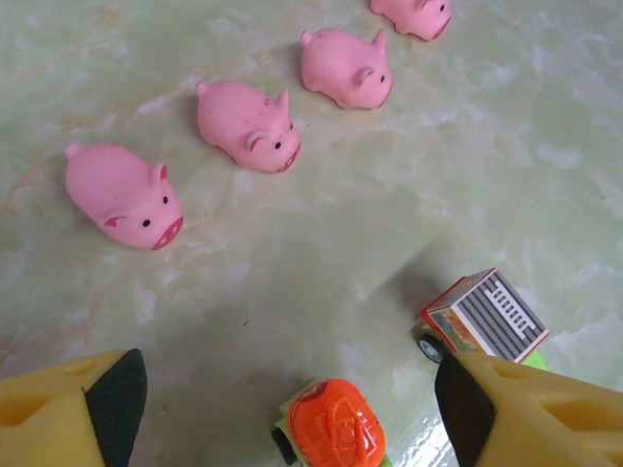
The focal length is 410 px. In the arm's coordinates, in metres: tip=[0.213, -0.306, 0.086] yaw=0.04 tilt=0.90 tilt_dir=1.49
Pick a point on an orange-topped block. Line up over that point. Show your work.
Orange-topped block: pixel (332, 449)
Where the gripper would land: (264, 359)
Offset right in the image ≈ 0.018 m
Offset up in the image ≈ -0.027 m
Image right, in the arm's axes = (cos(yaw), sin(yaw)) = (cos(0.04), sin(0.04)) = (0.999, 0.040)
Image up, in the arm's axes = (-sin(yaw), cos(yaw)) = (-0.040, 0.999)
Move = offset right * image right + offset up * image up = 0.018 * (0.999, 0.040) + (-0.027) * (-0.040, 0.999) = (0.019, -0.026) m
Goal = tip + move = (0.213, -0.306) + (0.019, -0.026) = (0.232, -0.332) m
Length of the move = sqrt(0.019^2 + (-0.026)^2) = 0.032 m
Lined up already (within 0.02 m)? 0.032 >= 0.02, so no
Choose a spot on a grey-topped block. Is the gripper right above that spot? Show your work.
Grey-topped block: pixel (485, 316)
Where the gripper would land: (264, 359)
Offset right in the image ≈ 0.074 m
Offset up in the image ≈ 0.014 m
Image right, in the arm's axes = (cos(yaw), sin(yaw)) = (cos(0.04), sin(0.04)) = (0.999, 0.040)
Image up, in the arm's axes = (-sin(yaw), cos(yaw)) = (-0.040, 0.999)
Move = offset right * image right + offset up * image up = 0.074 * (0.999, 0.040) + 0.014 * (-0.040, 0.999) = (0.073, 0.017) m
Goal = tip + move = (0.213, -0.306) + (0.073, 0.017) = (0.286, -0.289) m
Length of the move = sqrt(0.073^2 + 0.017^2) = 0.075 m
Lined up (within 0.02 m)? 0.075 >= 0.02, so no
